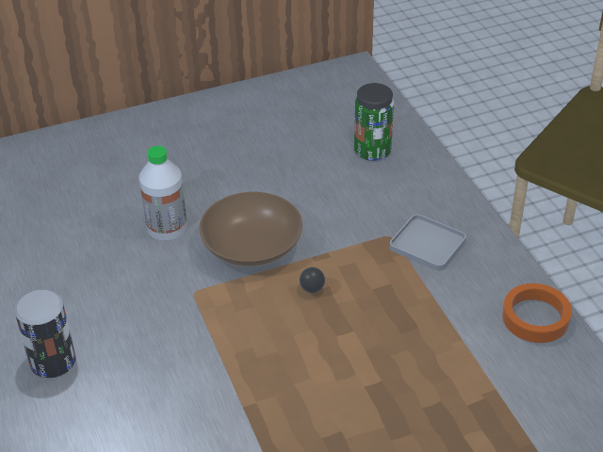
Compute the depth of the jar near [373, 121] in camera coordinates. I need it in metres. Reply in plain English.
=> In this image, the depth of the jar near [373, 121] is roughly 1.83 m.
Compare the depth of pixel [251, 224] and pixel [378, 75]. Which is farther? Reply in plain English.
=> Of pixel [251, 224] and pixel [378, 75], the more distant from the viewpoint is pixel [378, 75].
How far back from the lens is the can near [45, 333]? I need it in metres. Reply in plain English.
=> The can near [45, 333] has a depth from the camera of 1.48 m.
